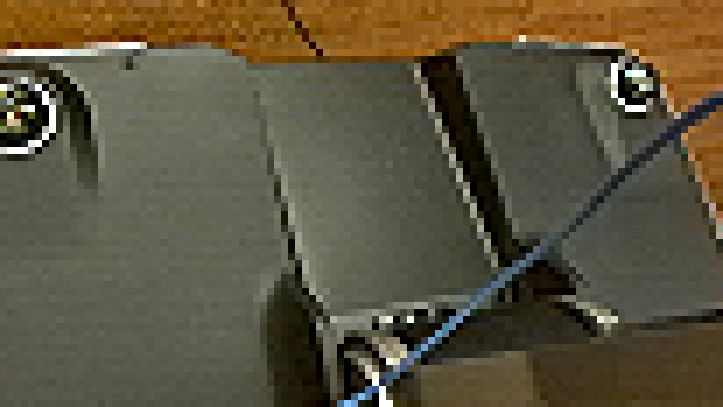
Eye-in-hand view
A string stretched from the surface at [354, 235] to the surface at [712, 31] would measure 92.5 centimetres.
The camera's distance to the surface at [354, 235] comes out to 49.6 centimetres.
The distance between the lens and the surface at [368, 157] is 53.5 centimetres.
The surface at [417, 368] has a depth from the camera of 34.0 centimetres.
